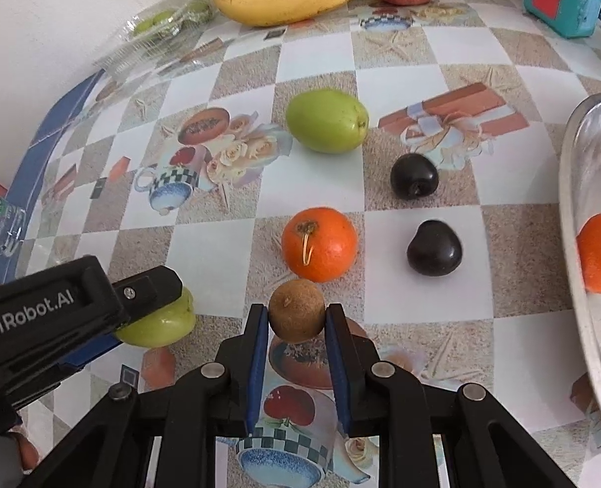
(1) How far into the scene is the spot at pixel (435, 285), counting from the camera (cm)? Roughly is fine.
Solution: 14 centimetres
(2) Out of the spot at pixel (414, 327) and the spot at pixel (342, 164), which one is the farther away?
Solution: The spot at pixel (342, 164)
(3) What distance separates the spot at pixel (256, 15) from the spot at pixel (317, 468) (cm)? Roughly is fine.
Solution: 39 centimetres
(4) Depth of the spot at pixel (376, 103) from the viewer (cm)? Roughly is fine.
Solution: 19 centimetres
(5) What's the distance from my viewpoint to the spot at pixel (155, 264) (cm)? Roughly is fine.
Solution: 20 centimetres
